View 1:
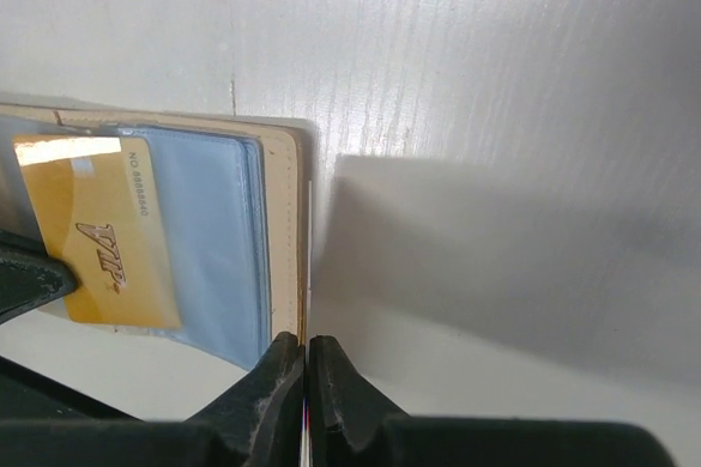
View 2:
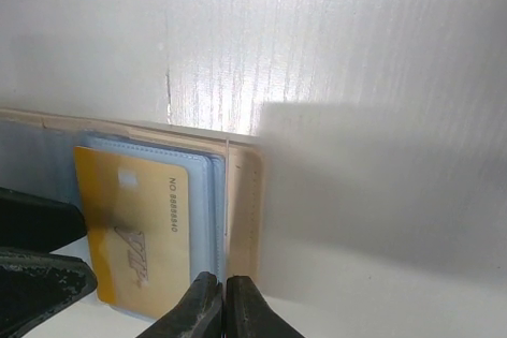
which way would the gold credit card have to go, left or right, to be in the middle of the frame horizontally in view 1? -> right
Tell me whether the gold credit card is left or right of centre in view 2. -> left
